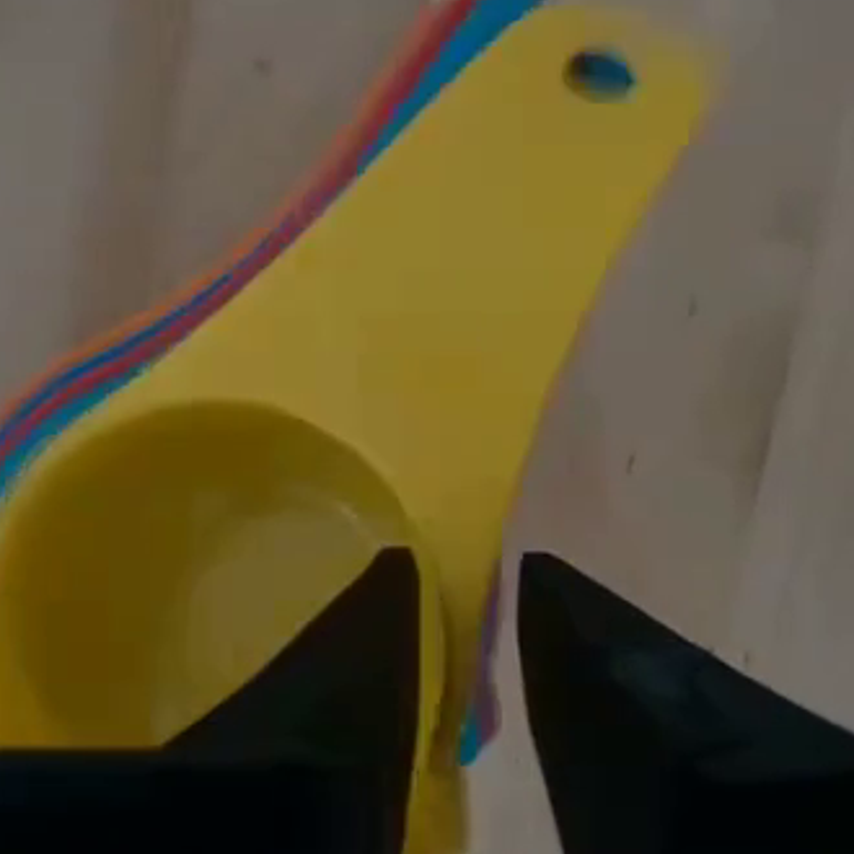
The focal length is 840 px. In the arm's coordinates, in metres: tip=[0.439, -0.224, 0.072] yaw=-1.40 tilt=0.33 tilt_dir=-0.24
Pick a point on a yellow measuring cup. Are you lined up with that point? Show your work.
Yellow measuring cup: pixel (314, 441)
Spot straight below the gripper: (481, 599)
Error right in the picture: about -0.022 m
Error up in the picture: about 0.021 m
Picture right, in the arm's axes = (cos(yaw), sin(yaw)) = (cos(-1.40), sin(-1.40)) = (0.170, -0.985)
Picture up, in the arm's axes = (-sin(yaw), cos(yaw)) = (0.985, 0.170)
Move = error right * picture right + error up * picture up = -0.022 * (0.170, -0.985) + 0.021 * (0.985, 0.170) = (0.017, 0.025) m
Target = tip + move = (0.439, -0.224) + (0.017, 0.025) = (0.456, -0.199) m
Length of the move = sqrt(0.017^2 + 0.025^2) = 0.030 m
Lined up (within 0.02 m)? 0.030 >= 0.02, so no
